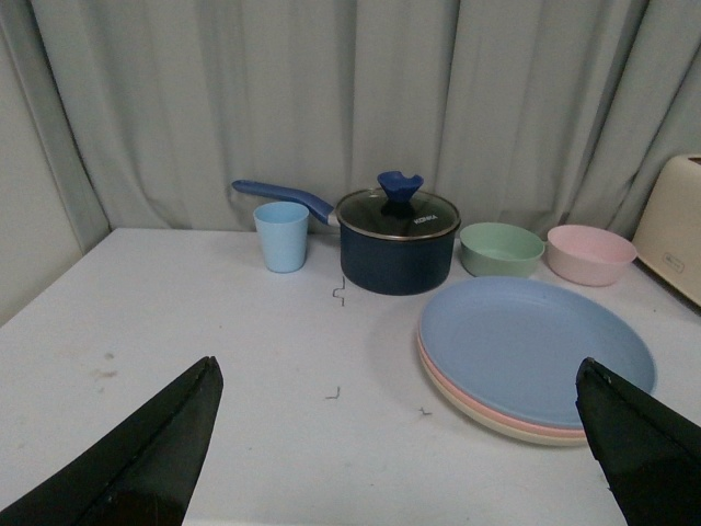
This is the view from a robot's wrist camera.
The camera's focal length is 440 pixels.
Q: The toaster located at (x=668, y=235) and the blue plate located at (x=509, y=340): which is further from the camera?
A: toaster
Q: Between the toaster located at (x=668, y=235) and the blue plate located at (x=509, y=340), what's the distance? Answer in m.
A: 0.315
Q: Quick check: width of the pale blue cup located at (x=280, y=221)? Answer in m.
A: 0.064
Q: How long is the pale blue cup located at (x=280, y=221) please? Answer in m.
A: 0.102
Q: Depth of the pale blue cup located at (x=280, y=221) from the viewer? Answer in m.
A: 0.633
